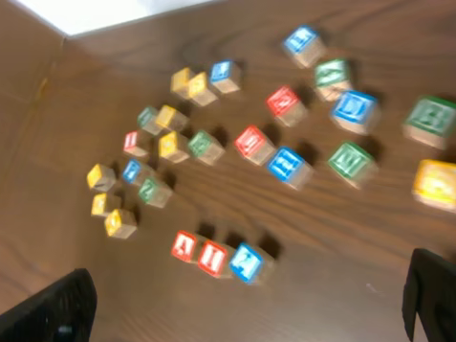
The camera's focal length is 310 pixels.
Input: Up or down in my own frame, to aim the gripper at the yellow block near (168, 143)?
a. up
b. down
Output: b.
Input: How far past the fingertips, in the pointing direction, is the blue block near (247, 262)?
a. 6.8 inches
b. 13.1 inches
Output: a.
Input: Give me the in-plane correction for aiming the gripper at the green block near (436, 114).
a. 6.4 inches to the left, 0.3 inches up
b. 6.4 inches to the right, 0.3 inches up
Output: b.
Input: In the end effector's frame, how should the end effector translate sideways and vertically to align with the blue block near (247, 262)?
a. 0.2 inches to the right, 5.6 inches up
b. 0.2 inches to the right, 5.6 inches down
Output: b.
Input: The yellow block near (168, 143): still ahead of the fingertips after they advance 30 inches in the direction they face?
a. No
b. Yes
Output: a.
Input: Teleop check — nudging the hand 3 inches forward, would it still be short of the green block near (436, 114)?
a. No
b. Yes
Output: b.
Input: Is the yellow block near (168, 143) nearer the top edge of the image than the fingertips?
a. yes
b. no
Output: a.
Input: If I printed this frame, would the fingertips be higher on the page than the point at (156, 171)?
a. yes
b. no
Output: b.
